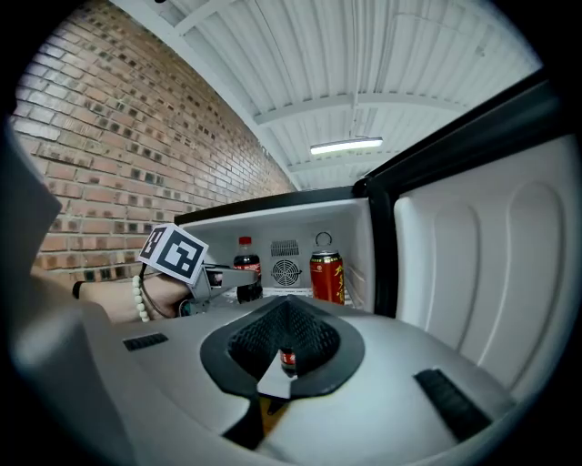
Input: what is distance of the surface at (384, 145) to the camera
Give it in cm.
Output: 201.1
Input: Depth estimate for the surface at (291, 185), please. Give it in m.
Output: 2.816
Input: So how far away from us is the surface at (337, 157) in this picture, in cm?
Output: 259.5
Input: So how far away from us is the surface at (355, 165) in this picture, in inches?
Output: 103.5
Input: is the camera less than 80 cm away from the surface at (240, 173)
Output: no
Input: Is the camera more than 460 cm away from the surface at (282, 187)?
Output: no
